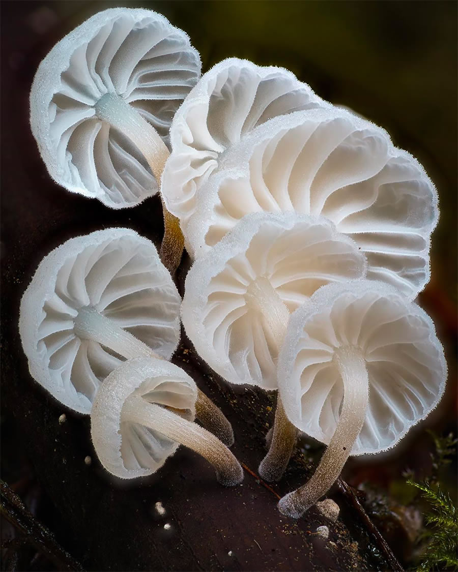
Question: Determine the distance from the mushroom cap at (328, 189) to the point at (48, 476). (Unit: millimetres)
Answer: roughly 20 mm

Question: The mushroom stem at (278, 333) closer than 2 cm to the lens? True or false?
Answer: false

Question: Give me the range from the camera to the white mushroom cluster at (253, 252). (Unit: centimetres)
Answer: roughly 3.6 cm

